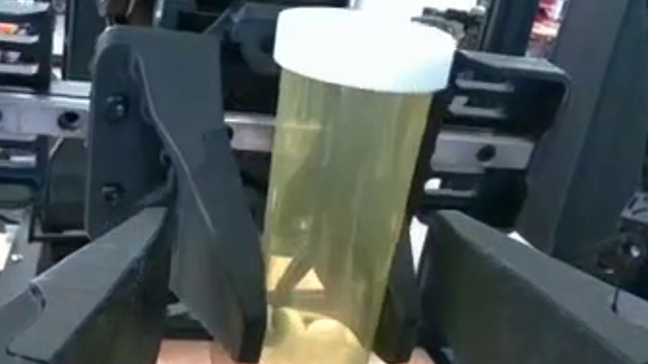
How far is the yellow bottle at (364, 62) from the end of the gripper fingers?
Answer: around 0.035 m
